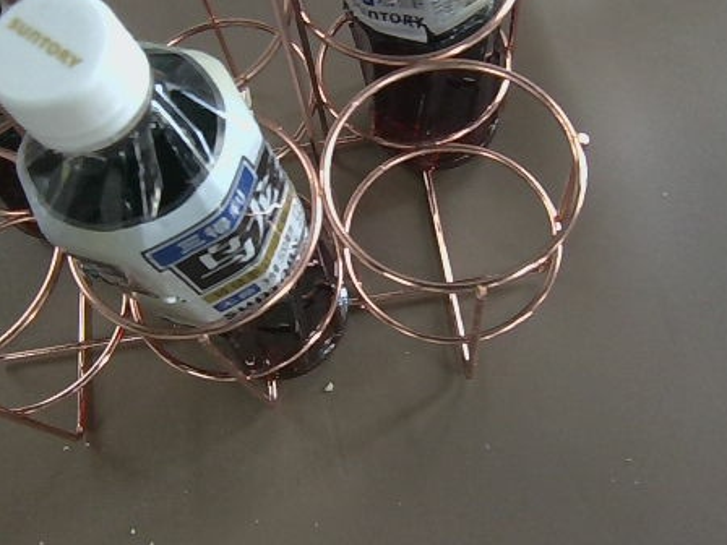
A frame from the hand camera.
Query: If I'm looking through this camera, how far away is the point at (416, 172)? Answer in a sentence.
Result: In this image, the depth of the point at (416, 172) is roughly 0.384 m.
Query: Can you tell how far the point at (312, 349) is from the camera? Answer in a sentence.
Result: In this image, the depth of the point at (312, 349) is roughly 0.314 m.
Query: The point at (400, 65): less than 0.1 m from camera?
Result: No.
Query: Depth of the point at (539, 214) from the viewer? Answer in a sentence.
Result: In camera coordinates, the point at (539, 214) has a depth of 0.369 m.
